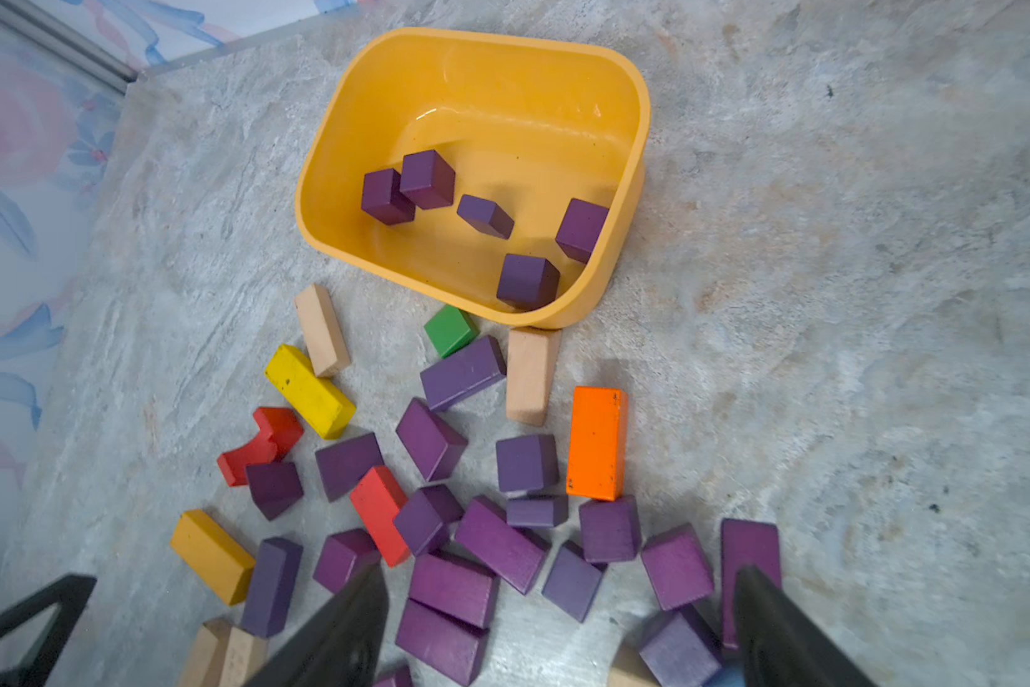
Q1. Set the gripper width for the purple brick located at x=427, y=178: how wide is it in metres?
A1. About 0.039 m.

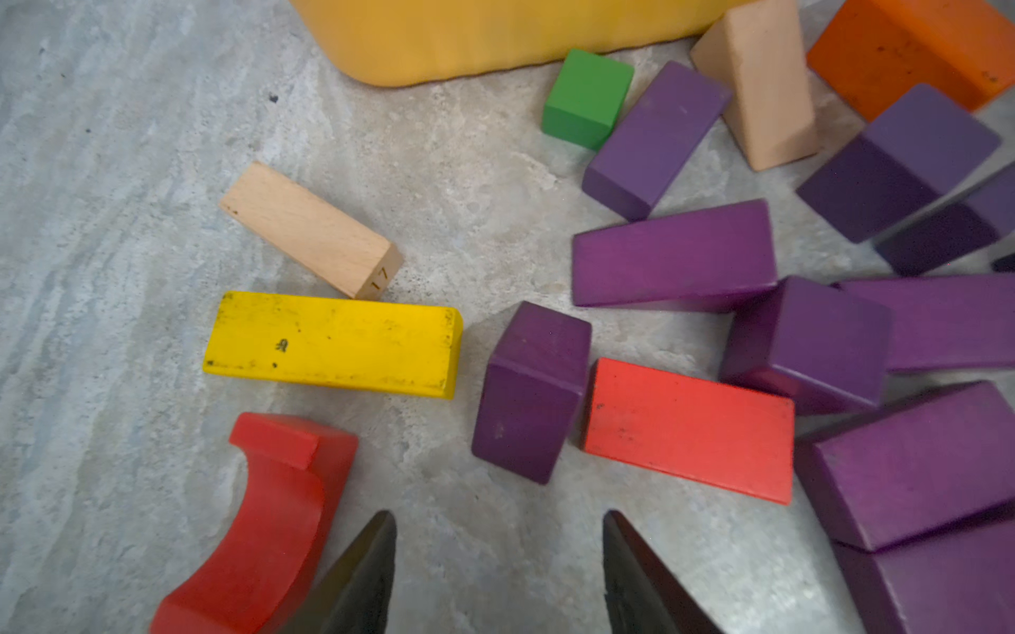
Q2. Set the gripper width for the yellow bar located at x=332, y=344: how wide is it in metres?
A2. About 0.029 m.

